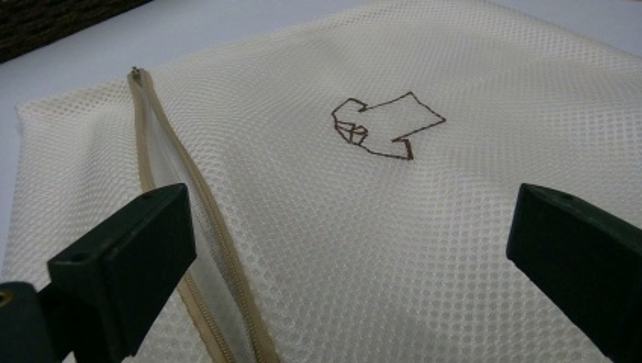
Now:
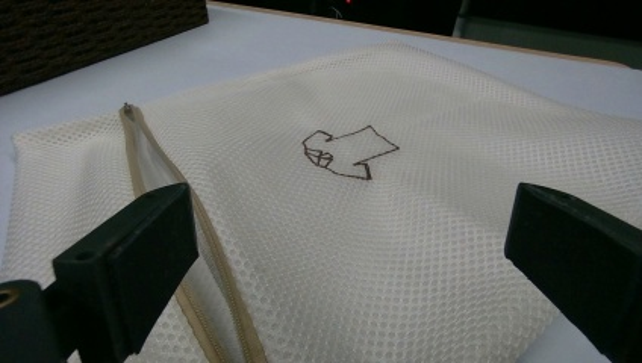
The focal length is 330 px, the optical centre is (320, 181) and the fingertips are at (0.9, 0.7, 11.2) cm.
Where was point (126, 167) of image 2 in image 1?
[134, 142]
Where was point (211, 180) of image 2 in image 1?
[226, 161]
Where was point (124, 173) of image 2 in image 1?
[132, 150]
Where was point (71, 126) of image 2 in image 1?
[78, 94]
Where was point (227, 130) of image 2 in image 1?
[246, 99]
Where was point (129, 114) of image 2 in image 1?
[138, 80]
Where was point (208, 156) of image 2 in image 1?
[222, 134]
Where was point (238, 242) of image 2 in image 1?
[251, 234]
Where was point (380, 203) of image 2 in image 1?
[424, 189]
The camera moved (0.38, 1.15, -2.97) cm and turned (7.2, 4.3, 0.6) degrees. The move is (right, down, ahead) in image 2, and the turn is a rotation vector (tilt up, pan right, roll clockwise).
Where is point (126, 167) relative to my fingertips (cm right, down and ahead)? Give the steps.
In image 1: (134, 142)
Lens distortion: small
Corrected for the turn = (134, 142) rotated by (-7.2, -4.3, -0.6) degrees = (101, 185)
Shift in x = 101 - 126 = -25 px
Pixels from centre = 101 - 320 = -219 px
Depth = (focal length · move right - pixels from centre · move ahead) / shift = (330 · 0.38 - (-219) · (-2.97)) / (-25) = (125.4 - 650.43) / (-25) = -525.03 / (-25) = 21.0 cm
Right of the camera = (x - centre x) · depth / focal length = (126 - 320) · 21.0 / 330 = -12.3 cm
Down from the camera = (y - centre y) · depth / focal length = (167 - 181) · 21.0 / 330 = -0.9 cm
From the fingertips = (right, down, depth) - fingertips = (-12.3, -0.9, 21.0) - (0.9, 0.7, 11.2) = (-13.2, -1.6, 9.8) cm
Between the fingers? no
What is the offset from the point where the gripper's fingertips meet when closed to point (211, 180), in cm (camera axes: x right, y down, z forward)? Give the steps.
In image 1: (226, 161)
Lens distortion: small
Corrected for the turn = (226, 161) rotated by (-7.2, -4.3, -0.6) degrees = (199, 204)
Shift in y = 204 - 180 = 24 px
Pixels from centre = 204 - 181 = 23 px
Depth = (focal length · move down - pixels from centre · move ahead) / shift = (330 · 1.15 - 23 · (-2.97)) / 24 = (379.5 - (-68.31)) / 24 = 447.81 / 24 = 18.7 cm
Right of the camera = (x - centre x) · depth / focal length = (211 - 320) · 18.7 / 330 = -6.2 cm
Down from the camera = (y - centre y) · depth / focal length = (180 - 181) · 18.7 / 330 = -0.1 cm
From the fingertips = (right, down, depth) - fingertips = (-6.2, -0.1, 18.7) - (0.9, 0.7, 11.2) = (-7.1, -0.8, 7.5) cm
Between the fingers? no
